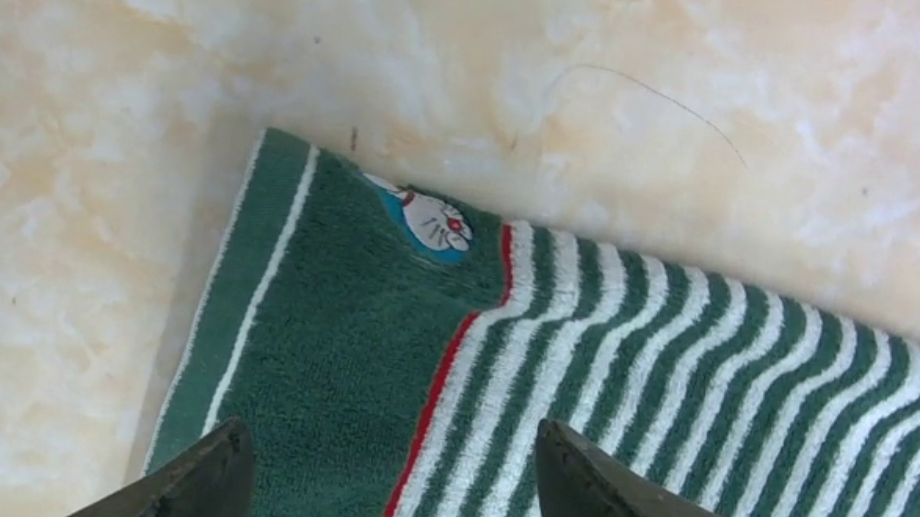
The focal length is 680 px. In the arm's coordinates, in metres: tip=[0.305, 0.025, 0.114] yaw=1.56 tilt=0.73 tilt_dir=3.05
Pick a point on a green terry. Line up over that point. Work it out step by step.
Green terry: pixel (412, 323)
Going straight down, the gripper lands at: (376, 369)
Error right in the image ≈ 0.012 m
Error up in the image ≈ 0.016 m
Image right, in the arm's axes = (cos(yaw), sin(yaw)) = (cos(1.56), sin(1.56)) = (0.011, 1.000)
Image up, in the arm's axes = (-sin(yaw), cos(yaw)) = (-1.000, 0.011)
Move = error right · image right + error up · image up = 0.012 · (0.011, 1.000) + 0.016 · (-1.000, 0.011) = (-0.016, 0.012) m
New position = tip + move = (0.305, 0.025) + (-0.016, 0.012) = (0.289, 0.037) m
Distance to move = √((-0.016)² + 0.012²) = 0.02000 m
Lined up to begin with (within 0.02 m)? 0.02000 ≥ 0.02, so no
